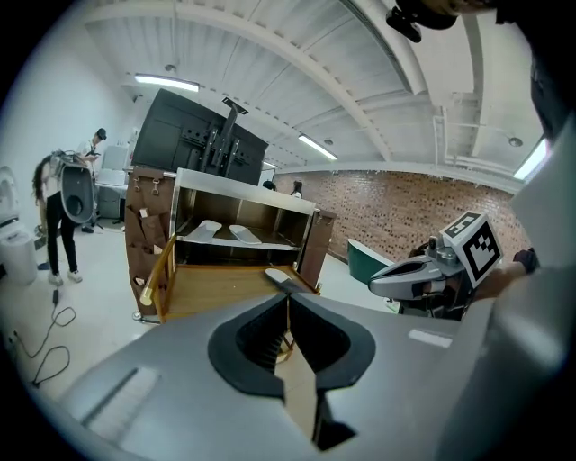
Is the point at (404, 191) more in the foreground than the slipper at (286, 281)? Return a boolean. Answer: False
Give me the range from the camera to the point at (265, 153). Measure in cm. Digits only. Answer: 146.5
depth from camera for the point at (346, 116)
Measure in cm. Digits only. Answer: 210.3
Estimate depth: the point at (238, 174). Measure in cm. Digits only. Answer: 125.4
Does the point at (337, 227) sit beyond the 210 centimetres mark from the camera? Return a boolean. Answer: True
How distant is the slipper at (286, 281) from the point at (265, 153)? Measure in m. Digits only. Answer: 1.447
